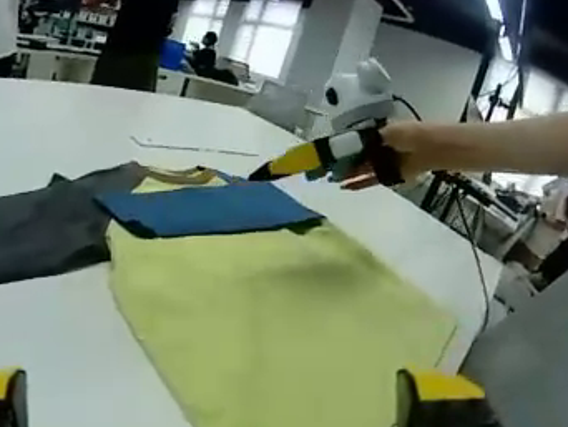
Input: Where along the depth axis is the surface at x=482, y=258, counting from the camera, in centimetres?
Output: around 80.0 cm
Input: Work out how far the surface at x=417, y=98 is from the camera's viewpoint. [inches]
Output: around 188.9 in
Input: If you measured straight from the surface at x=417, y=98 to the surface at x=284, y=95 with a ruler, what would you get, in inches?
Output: around 105.2 in
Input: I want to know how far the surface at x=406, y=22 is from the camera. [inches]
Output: around 184.7 in
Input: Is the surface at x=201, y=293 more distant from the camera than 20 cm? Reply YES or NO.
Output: YES
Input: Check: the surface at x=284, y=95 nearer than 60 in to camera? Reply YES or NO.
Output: NO
